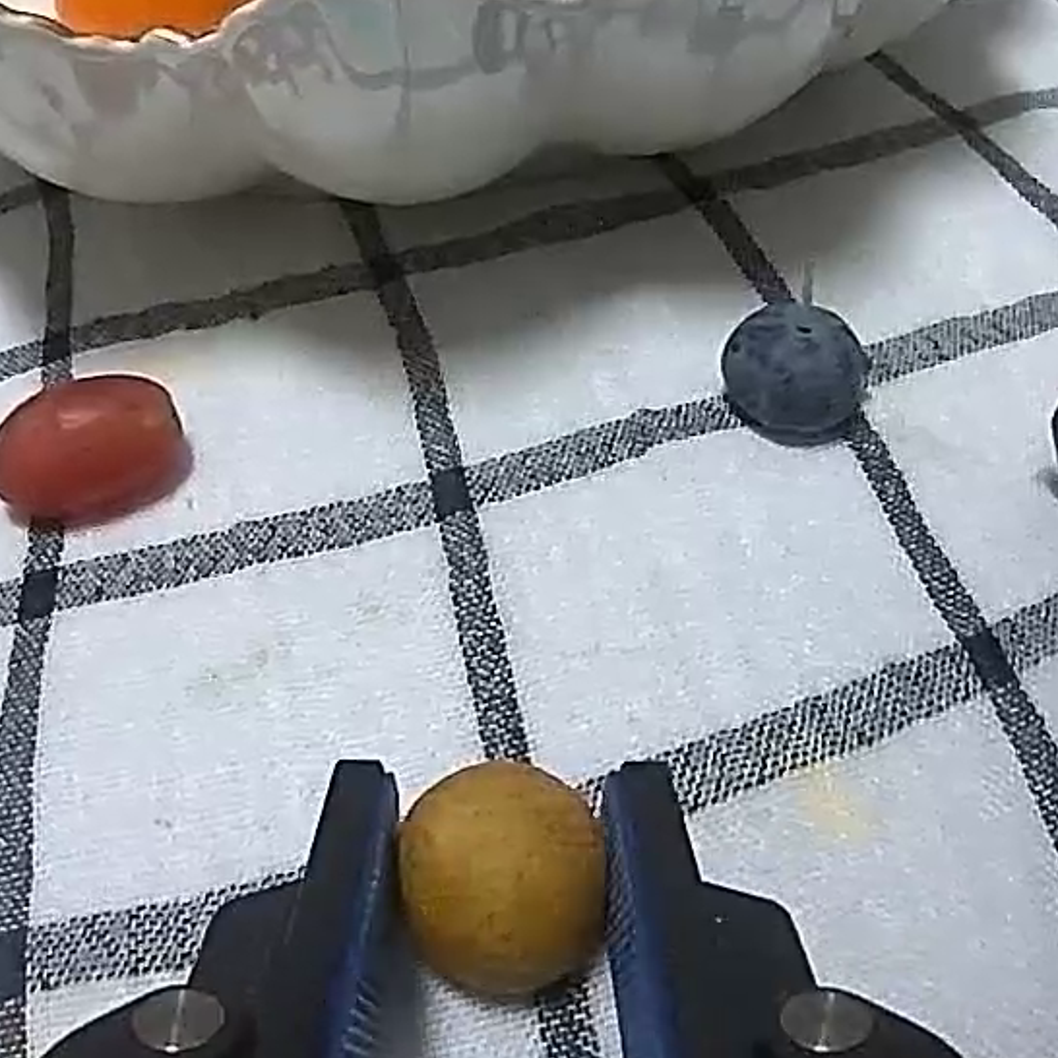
A laser rangefinder at the camera fires one pulse that strikes both the small round yellow-brown fruit @ 495,853 and the blueberry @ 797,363. Does the reflection off the small round yellow-brown fruit @ 495,853 come back earlier?
Yes
Dragging a cursor across the photo from the left edge to the right edge, which would it pass first, the blueberry or the small round yellow-brown fruit @ 495,853?
The small round yellow-brown fruit
Suppose the planner flips the frame vertically. Which side, left or right, holds the blueberry?
Right
If a second camera were placed far out along the first camera's view direction, facing back at it, which object would it see as closer, the small round yellow-brown fruit @ 495,853 or the blueberry?
The blueberry
Starting a slow downward pan at the top of the picture, which would a viewer see before the other: the blueberry or the small round yellow-brown fruit @ 495,853?
The blueberry
